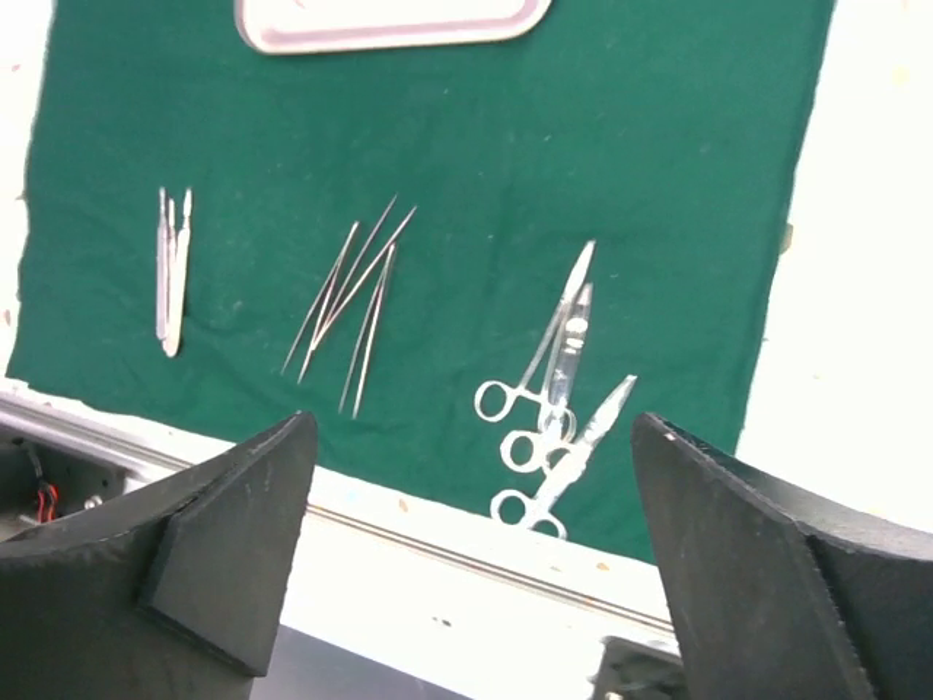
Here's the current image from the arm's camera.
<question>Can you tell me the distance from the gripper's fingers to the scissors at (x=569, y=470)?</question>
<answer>About 10.2 in.</answer>
